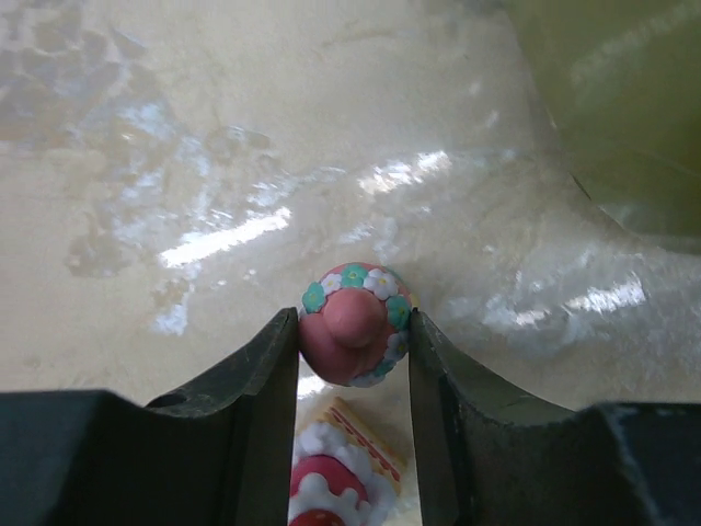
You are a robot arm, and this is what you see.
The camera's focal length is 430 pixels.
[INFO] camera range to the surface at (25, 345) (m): 0.230
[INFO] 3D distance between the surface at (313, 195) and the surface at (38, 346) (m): 0.171
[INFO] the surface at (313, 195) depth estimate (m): 0.201
